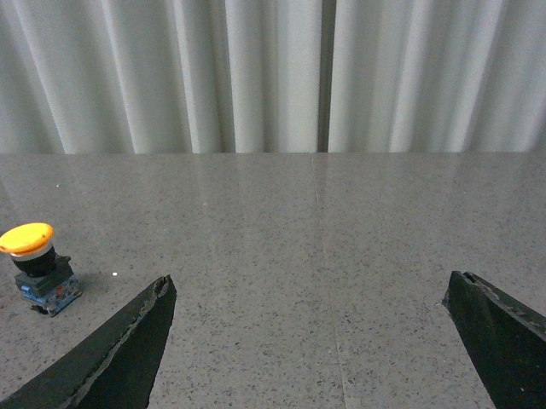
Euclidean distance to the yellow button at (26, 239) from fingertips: 26.5 centimeters
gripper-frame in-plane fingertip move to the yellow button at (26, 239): left by 20.6 centimeters, then down by 8.6 centimeters
